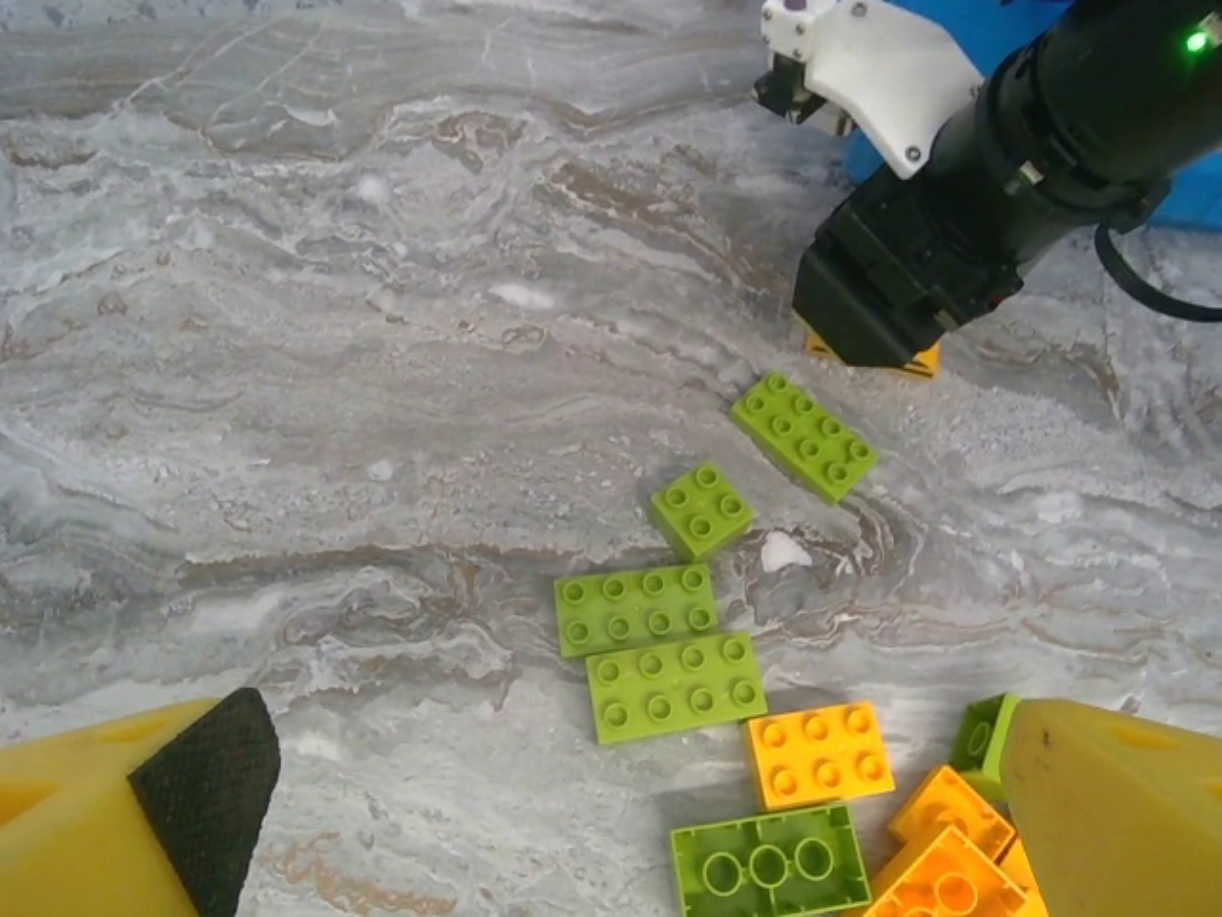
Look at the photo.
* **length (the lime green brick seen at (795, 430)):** 0.063 m.
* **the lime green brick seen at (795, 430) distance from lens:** 0.342 m.
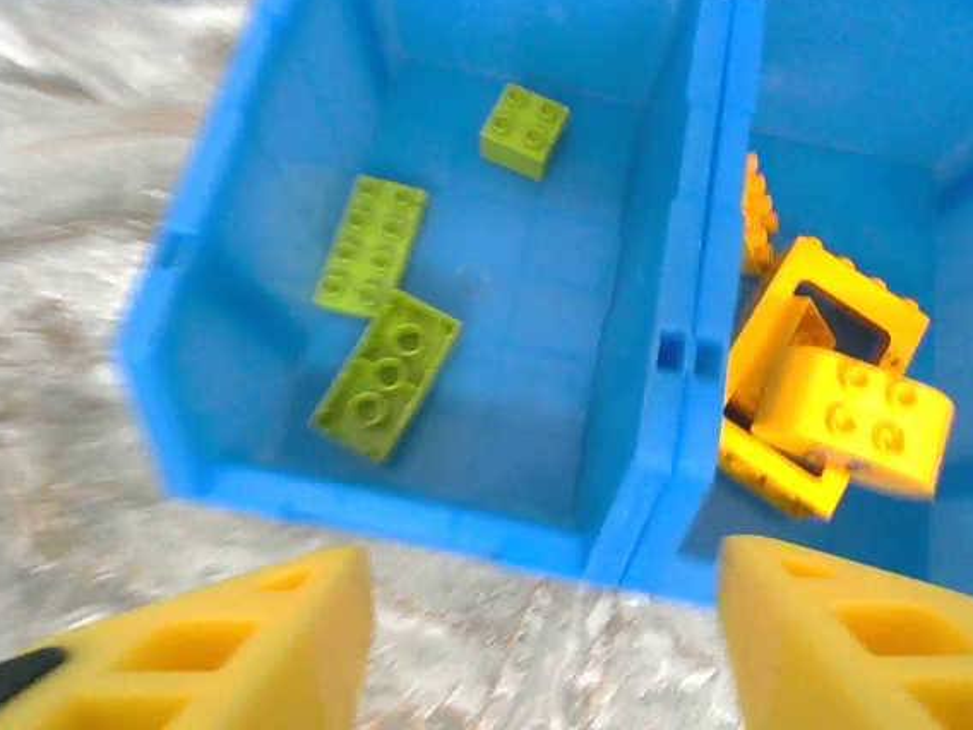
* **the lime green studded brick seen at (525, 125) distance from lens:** 0.308 m.
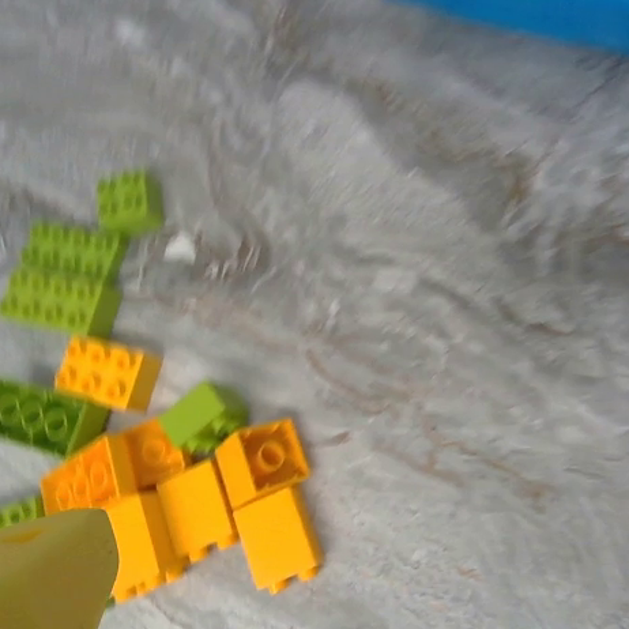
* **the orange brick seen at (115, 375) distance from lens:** 0.286 m.
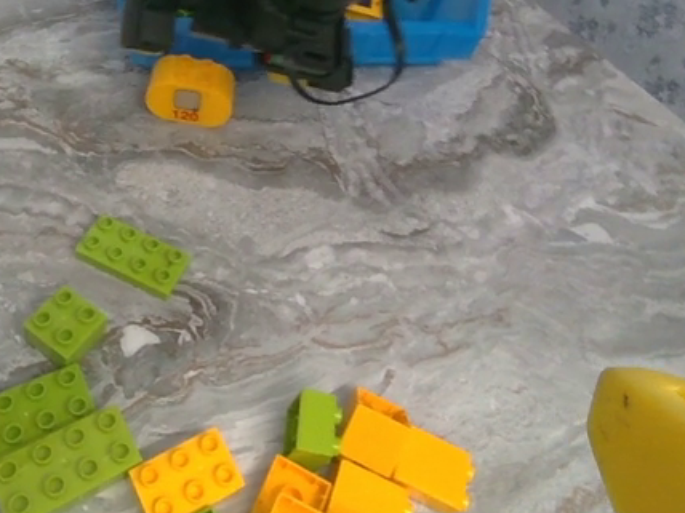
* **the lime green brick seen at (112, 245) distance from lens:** 0.385 m.
